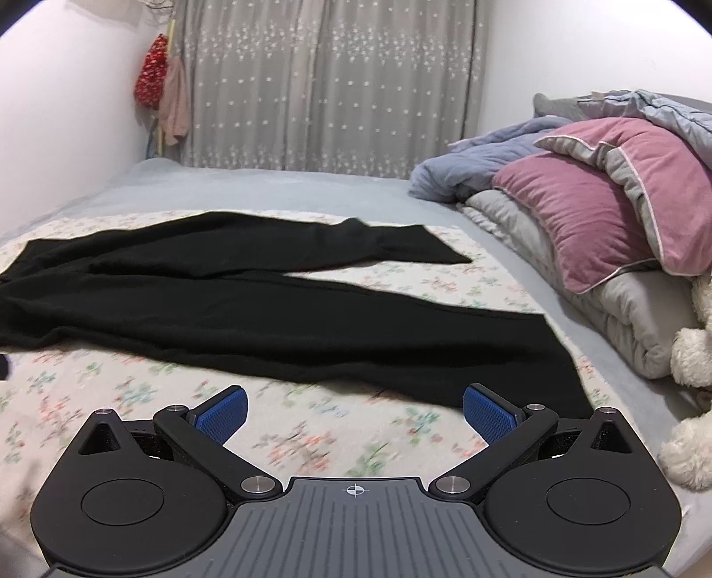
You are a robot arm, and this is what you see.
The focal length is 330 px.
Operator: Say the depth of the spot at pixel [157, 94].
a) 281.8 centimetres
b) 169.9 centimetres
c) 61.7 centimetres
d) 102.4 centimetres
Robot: b
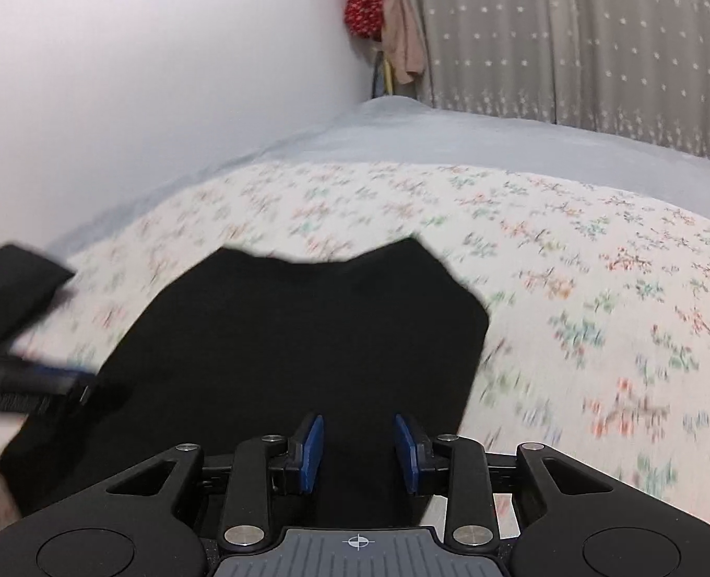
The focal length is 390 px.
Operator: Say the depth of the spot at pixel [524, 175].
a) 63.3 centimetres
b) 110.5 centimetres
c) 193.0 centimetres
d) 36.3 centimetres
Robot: a
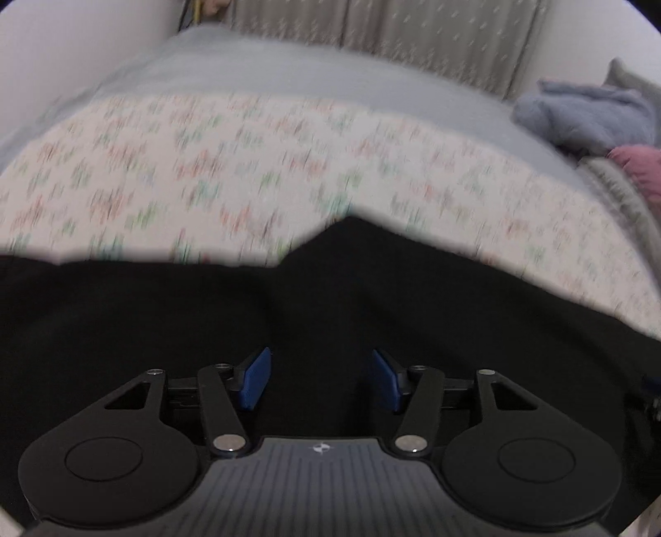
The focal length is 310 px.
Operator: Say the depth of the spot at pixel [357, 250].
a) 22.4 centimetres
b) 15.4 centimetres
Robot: a
